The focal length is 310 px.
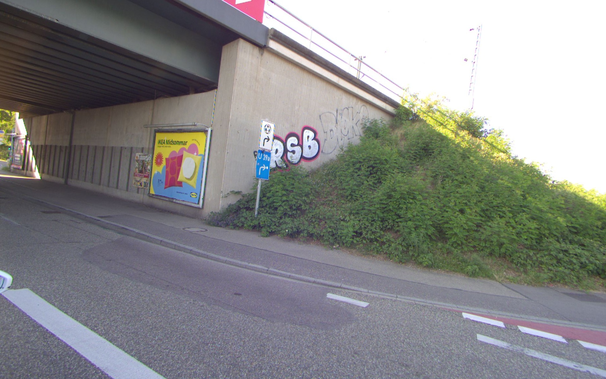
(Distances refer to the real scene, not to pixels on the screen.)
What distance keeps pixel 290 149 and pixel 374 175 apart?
352 cm

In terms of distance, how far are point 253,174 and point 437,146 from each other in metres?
7.38

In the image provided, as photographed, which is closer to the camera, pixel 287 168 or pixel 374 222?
pixel 374 222

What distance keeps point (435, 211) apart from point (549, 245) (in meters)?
3.09

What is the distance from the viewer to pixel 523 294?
648 cm

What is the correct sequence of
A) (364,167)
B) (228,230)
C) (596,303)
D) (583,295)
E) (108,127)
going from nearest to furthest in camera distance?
(596,303), (583,295), (228,230), (364,167), (108,127)

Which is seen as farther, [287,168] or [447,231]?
[287,168]

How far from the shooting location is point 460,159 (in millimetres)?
10803

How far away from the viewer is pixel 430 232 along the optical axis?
27.2ft

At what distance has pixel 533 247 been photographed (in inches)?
339

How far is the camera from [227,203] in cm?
1068

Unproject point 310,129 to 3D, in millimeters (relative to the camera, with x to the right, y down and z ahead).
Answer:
(268, -2758, 13085)

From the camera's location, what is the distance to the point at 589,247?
8.95 metres

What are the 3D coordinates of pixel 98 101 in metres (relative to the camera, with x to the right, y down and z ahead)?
(-11.77, -5.29, 17.81)

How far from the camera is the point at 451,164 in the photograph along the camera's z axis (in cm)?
1050

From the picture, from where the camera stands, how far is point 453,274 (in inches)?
292

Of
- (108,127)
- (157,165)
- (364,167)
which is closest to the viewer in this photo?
(364,167)

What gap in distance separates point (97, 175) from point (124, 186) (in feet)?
10.8

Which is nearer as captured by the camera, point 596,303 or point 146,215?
point 596,303

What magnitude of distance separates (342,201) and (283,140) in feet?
11.5

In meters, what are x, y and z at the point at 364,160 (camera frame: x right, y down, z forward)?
(2.26, -1.36, 11.68)

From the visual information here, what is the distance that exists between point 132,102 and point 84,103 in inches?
201

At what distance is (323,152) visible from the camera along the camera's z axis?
1393cm
